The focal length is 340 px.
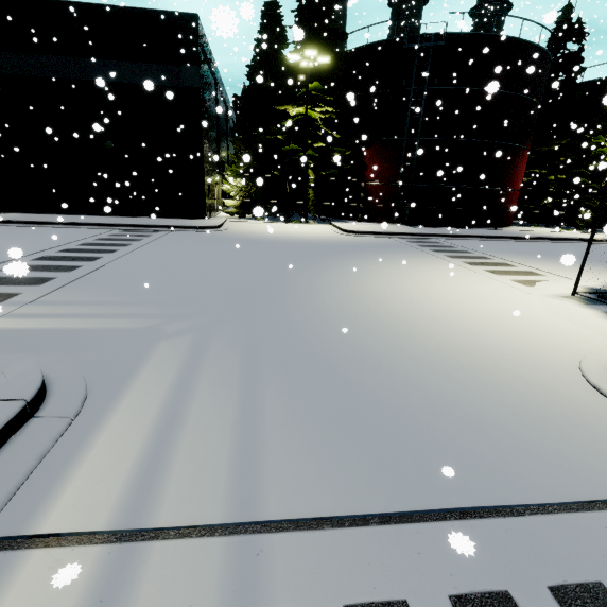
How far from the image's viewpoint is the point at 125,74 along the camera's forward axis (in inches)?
763

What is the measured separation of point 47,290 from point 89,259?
3.53m

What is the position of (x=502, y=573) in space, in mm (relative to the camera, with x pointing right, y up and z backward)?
(1390, -1889, -2365)

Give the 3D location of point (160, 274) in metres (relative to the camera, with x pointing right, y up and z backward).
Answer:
(-4.04, 0.82, -9.56)

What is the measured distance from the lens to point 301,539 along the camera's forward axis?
8.24 feet

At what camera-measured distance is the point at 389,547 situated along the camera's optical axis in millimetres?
2499

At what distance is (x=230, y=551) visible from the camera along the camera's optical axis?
240cm

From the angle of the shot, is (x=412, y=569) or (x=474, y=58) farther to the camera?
(x=474, y=58)

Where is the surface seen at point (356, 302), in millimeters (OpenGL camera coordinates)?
(1219, 5, -7920)

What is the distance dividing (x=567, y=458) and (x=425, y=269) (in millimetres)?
9045

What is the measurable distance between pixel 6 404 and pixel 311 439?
10.1 ft

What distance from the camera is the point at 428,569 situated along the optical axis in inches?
93.0

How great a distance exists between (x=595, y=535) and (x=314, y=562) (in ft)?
7.38

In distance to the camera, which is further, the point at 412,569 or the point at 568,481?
the point at 568,481

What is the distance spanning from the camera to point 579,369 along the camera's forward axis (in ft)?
17.3

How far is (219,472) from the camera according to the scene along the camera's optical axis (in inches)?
119

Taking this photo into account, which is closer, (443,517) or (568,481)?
(443,517)

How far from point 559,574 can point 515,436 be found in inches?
58.5

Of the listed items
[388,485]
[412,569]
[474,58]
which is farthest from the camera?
[474,58]

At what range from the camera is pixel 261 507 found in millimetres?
2710

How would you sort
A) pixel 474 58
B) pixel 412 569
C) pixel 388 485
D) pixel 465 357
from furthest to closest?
pixel 474 58, pixel 465 357, pixel 388 485, pixel 412 569

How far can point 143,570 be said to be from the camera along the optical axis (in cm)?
225

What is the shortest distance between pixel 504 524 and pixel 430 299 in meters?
6.20
